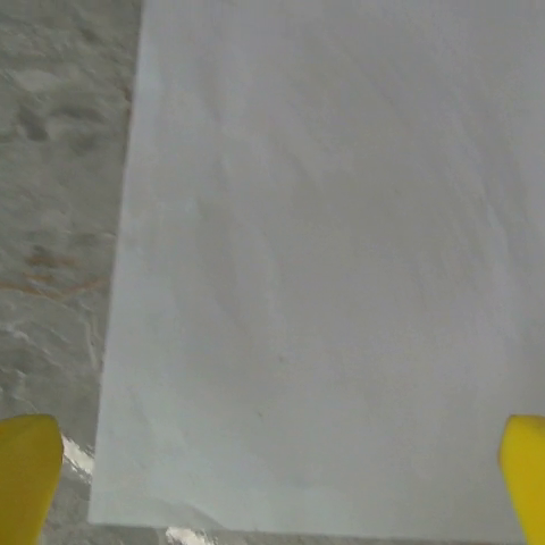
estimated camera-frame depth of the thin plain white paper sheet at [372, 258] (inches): 6.9
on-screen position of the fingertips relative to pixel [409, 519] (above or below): above
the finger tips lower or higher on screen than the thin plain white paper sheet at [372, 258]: lower
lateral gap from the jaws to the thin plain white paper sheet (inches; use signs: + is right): 1.5
